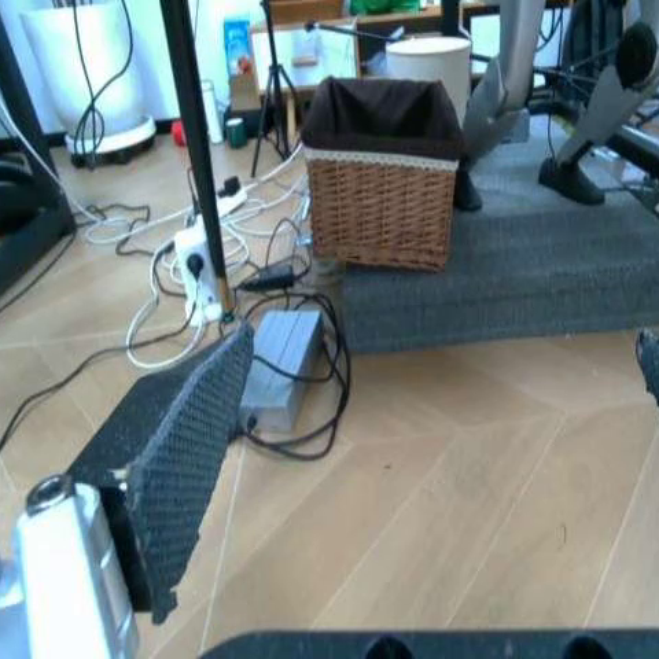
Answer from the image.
### what length is the wicker basket located at (380, 205)
Answer in mm.
289 millimetres

### Find the real distance, not the image one, between the wicker basket located at (380, 205) and the grey power brick located at (288, 335). Answer in mm.
289 millimetres

### For this image, determine the depth of the wicker basket located at (380, 205). Answer in mm.
906 millimetres

